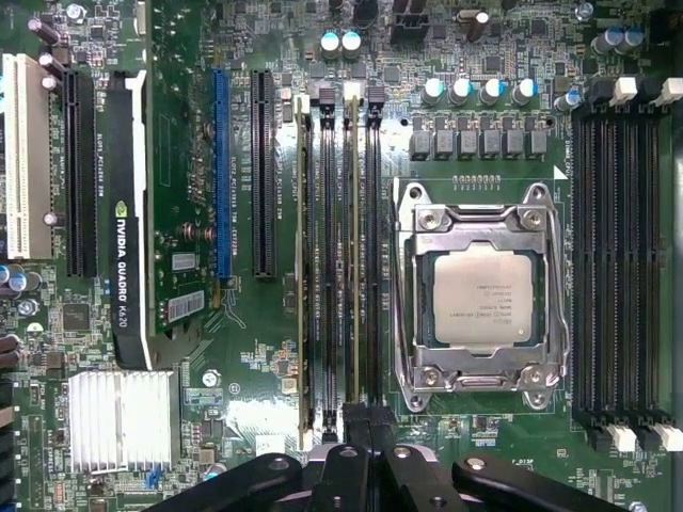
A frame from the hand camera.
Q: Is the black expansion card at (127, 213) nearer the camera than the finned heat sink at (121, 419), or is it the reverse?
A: black expansion card
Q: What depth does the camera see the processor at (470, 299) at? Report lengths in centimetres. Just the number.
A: 18.4
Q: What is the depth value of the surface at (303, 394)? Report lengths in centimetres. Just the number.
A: 16.3
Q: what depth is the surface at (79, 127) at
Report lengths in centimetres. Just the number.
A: 18.2
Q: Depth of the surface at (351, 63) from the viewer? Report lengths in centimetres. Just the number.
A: 19.0
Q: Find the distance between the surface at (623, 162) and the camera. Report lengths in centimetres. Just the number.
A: 18.7
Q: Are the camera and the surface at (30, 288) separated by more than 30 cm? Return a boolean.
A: false
